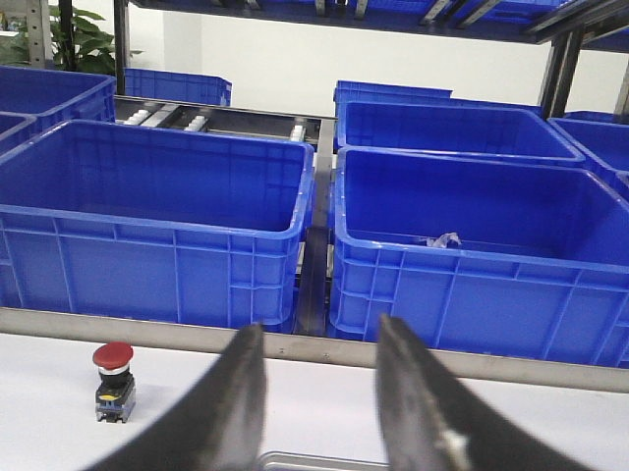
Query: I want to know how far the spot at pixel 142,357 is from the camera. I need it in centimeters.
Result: around 60.0 centimeters
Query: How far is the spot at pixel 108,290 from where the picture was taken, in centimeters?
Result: around 60.7 centimeters
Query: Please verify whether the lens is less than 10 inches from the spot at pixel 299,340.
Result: no
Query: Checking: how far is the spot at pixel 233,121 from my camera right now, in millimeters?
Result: around 1440 millimeters
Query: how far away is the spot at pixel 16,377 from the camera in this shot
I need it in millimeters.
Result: around 552 millimeters
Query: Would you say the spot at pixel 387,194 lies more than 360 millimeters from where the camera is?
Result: yes
